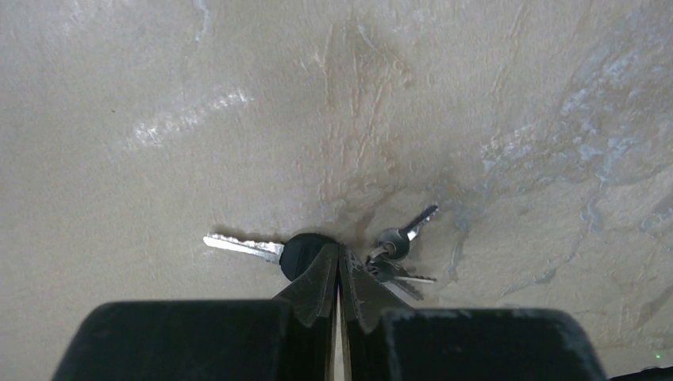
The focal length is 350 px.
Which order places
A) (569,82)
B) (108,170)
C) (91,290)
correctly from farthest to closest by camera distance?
(91,290) > (108,170) > (569,82)

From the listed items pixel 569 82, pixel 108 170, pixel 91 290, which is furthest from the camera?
pixel 91 290

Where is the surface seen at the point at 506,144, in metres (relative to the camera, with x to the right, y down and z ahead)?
(0.066, -0.020, 0.137)

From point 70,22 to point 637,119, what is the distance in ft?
0.72

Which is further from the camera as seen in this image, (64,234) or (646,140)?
(64,234)

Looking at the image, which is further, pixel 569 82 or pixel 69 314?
pixel 69 314

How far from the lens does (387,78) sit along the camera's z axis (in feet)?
0.43

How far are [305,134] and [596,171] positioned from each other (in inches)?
4.70

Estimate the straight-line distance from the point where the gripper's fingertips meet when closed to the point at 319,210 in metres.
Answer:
0.02

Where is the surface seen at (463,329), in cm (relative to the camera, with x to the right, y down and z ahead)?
(1.1, 1.3, 3.2)

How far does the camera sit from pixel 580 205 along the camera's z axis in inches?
5.69

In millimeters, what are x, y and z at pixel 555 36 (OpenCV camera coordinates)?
(77, -57, 123)

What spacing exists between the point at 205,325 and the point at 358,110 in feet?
0.38

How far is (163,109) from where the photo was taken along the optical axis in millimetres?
140

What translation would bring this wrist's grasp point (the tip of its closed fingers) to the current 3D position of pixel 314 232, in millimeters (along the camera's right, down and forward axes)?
(-11, -10, 7)

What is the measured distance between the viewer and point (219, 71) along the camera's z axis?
0.13 m

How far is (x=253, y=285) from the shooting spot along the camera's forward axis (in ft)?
0.55

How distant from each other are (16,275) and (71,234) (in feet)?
0.14

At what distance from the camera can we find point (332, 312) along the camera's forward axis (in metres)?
0.07

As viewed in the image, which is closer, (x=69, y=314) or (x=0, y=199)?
(x=0, y=199)

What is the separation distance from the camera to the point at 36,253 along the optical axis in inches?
6.58

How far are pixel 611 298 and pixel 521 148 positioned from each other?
8.9 centimetres

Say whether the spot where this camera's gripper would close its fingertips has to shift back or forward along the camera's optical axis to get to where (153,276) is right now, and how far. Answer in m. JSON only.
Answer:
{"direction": "forward", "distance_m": 0.020}

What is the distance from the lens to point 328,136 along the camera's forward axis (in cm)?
14.0

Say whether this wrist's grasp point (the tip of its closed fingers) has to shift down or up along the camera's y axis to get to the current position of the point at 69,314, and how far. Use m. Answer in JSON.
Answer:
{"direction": "down", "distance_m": 0.037}

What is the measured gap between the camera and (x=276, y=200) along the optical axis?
151mm

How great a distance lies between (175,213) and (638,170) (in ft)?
0.65
